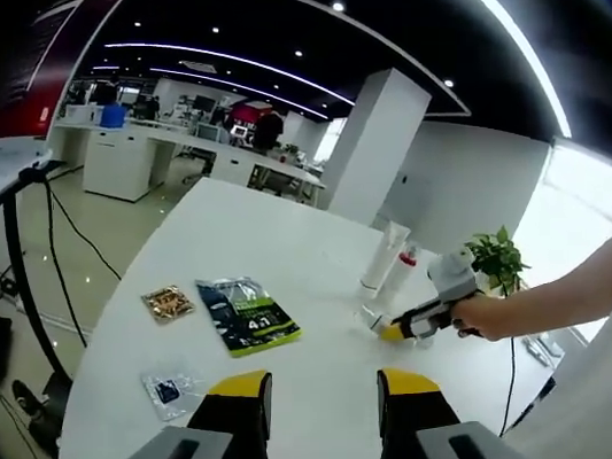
Estimate how far from the lens point [295, 138] is. Round it.
5.9 metres.
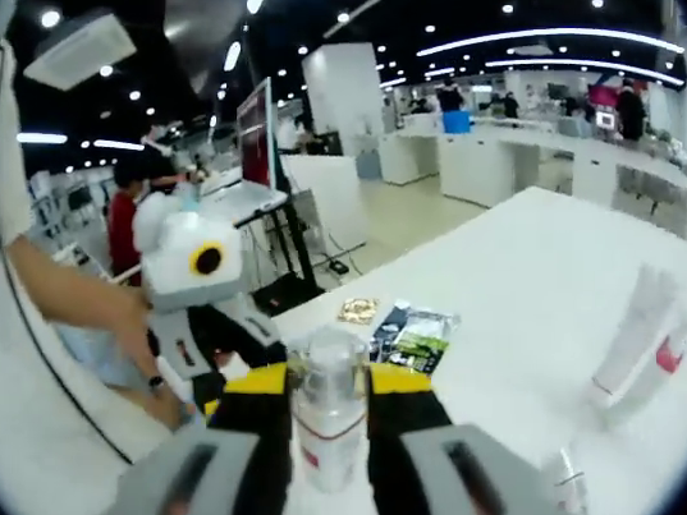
Estimate how far from the lens point [458, 114] is. Round it.
2.4 metres.
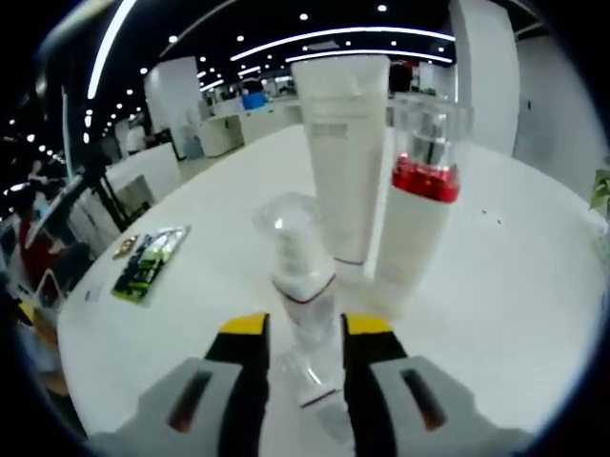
Estimate how far from the lens point [254, 228] is. Round it.
0.3 metres.
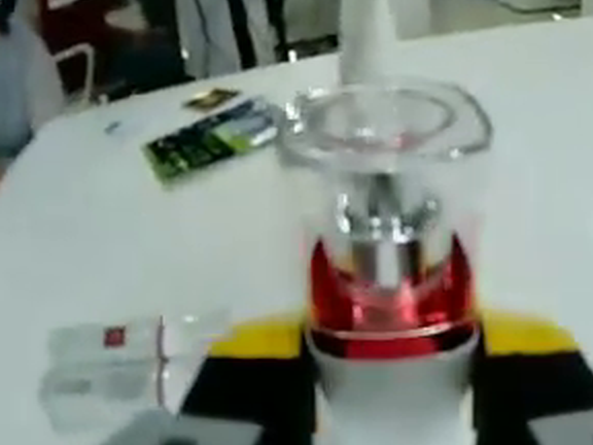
Estimate how far from the lens point [489, 79] is. Round it.
0.4 metres.
